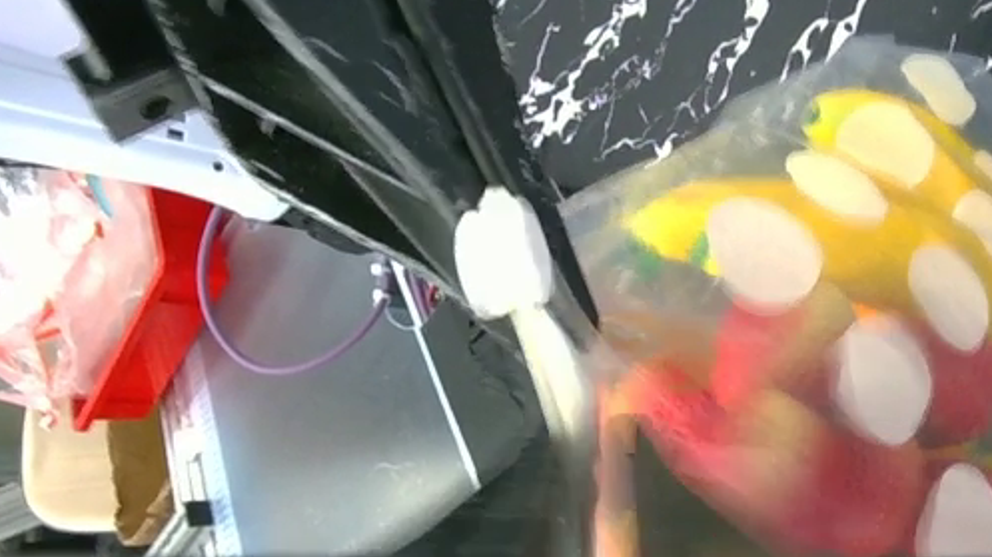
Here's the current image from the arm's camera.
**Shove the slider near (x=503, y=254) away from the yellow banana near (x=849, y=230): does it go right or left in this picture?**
left

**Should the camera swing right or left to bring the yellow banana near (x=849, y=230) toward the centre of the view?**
right

